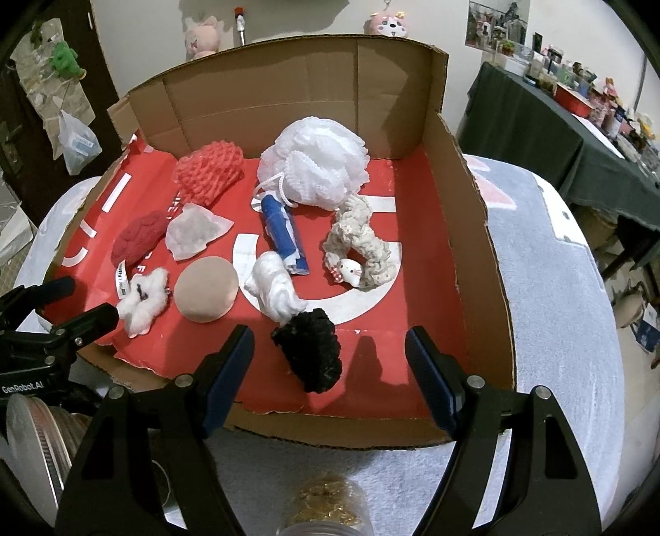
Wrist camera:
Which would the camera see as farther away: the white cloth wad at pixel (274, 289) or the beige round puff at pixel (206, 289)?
The beige round puff
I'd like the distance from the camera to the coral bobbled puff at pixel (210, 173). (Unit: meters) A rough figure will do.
0.21 m
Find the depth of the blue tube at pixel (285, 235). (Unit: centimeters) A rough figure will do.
18 cm
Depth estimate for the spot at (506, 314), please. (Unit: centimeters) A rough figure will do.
9 cm
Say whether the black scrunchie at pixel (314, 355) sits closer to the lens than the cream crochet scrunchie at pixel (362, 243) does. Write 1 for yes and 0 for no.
1
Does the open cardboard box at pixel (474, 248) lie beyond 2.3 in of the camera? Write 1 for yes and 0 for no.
1
